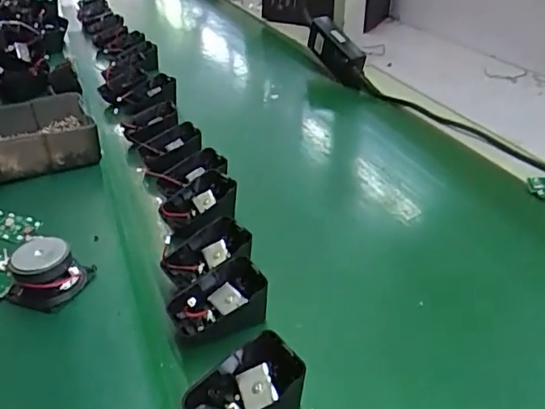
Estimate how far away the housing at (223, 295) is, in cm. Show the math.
Endpoints: (171, 320), (267, 282)
True size ≈ 7.5 cm
Apparent size = sqrt((267 - 171)^2 + (320 - 282)^2) = 103 px
Focal length ≈ 540 px
Depth = focal length * true size / apparent size = 540 * 7.5 / 103 = 39.3 cm
